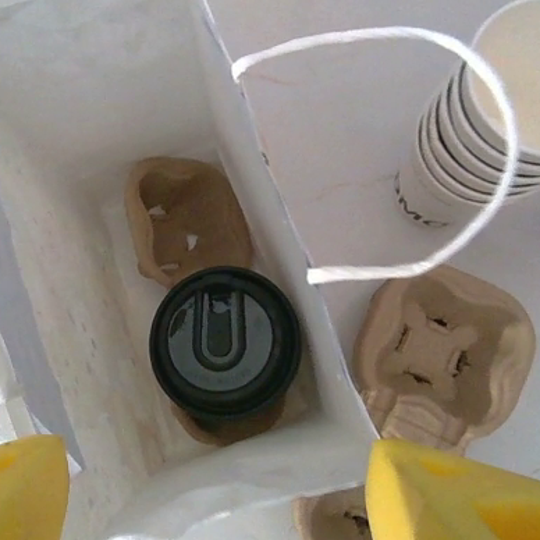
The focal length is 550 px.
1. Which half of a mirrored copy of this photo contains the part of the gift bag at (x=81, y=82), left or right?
Right
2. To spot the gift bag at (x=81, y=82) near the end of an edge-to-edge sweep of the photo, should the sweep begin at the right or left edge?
Right
